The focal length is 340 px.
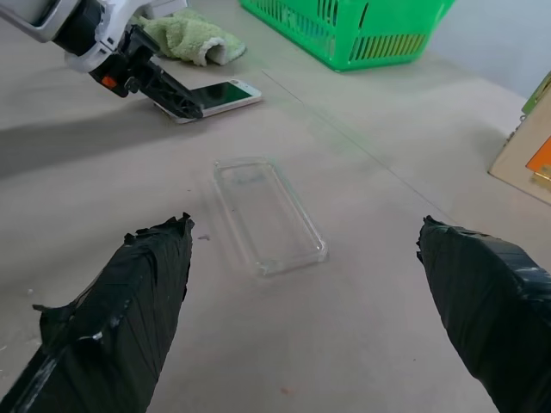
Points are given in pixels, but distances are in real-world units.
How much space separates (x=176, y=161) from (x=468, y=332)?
0.912ft

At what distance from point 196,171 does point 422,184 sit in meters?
0.223

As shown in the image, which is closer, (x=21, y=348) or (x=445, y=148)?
(x=21, y=348)

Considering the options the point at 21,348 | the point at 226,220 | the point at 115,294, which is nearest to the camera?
the point at 115,294

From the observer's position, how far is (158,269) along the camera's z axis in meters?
0.073

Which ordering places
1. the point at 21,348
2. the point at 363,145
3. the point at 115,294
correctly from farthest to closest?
the point at 363,145
the point at 21,348
the point at 115,294

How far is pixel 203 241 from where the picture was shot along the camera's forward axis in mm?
253

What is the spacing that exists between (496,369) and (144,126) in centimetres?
34.2

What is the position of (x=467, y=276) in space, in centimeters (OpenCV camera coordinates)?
(4.4, 1.6, 7.6)

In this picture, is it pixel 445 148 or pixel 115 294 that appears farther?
pixel 445 148

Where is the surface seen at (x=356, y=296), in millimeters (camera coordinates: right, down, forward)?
(60, 63, 235)

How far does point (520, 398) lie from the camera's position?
6.0 cm

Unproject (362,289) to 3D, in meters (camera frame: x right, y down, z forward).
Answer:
(0.065, 0.059, 0.240)

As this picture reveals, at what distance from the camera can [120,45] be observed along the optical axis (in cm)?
27.9

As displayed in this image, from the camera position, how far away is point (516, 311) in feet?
0.200

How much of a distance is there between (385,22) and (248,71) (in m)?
0.212

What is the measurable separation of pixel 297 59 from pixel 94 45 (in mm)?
341

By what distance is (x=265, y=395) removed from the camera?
18.4 centimetres

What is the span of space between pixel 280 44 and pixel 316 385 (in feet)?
1.756

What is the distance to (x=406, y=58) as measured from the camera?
22.80 inches

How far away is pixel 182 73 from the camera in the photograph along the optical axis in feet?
1.423

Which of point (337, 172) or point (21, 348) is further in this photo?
point (337, 172)

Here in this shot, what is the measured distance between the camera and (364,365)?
20.0 centimetres
